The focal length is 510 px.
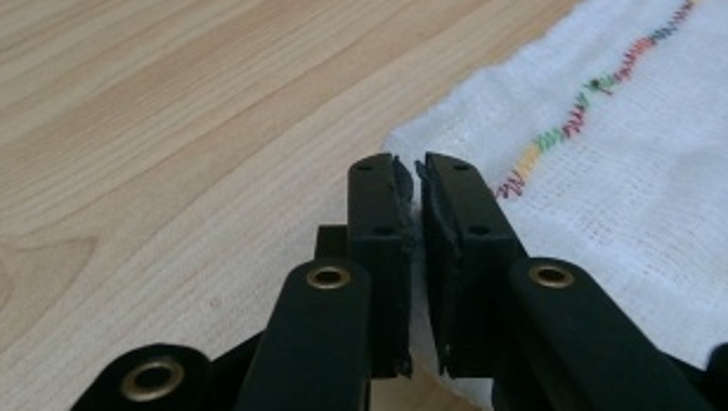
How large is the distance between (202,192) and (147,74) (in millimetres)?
46

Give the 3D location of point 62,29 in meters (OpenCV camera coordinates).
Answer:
(-0.095, -0.055, 0.162)

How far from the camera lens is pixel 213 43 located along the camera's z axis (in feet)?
0.52

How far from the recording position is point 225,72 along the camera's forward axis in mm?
154

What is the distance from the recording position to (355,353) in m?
0.06

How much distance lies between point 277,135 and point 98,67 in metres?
0.06

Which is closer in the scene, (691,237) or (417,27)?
(691,237)

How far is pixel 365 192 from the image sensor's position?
0.10 meters

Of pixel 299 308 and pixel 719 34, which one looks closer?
pixel 299 308

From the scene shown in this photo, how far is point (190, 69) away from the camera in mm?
155

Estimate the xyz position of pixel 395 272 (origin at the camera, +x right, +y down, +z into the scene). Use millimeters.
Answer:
(5, 11, 83)

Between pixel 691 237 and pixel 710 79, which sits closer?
pixel 691 237

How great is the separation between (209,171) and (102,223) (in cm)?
2.9

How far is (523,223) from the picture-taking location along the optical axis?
117 mm

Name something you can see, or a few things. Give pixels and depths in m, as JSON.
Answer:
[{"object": "cloth", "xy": [703, 142], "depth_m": 0.134}]

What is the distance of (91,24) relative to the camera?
0.535 ft

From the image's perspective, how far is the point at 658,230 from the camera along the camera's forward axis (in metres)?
0.11

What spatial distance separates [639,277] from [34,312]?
135 mm
